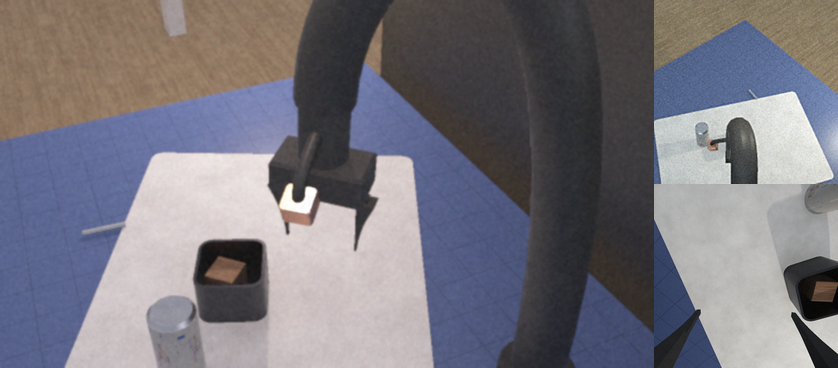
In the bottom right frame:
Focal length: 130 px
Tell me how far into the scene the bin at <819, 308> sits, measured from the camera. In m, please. 0.253m
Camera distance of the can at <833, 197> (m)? 0.159m
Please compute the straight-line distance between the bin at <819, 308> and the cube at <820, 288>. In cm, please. 4.4cm
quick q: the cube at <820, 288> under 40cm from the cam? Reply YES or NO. YES
